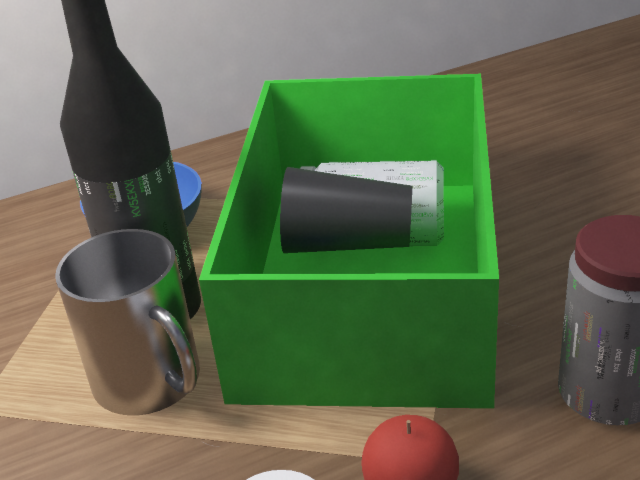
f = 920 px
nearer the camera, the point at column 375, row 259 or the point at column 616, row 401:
point at column 616, row 401
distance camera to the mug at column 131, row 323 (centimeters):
64.1
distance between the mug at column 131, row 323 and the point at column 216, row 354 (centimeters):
6.6
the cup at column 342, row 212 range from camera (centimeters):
72.4
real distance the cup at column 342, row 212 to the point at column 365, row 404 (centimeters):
15.1
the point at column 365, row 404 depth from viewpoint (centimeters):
67.7
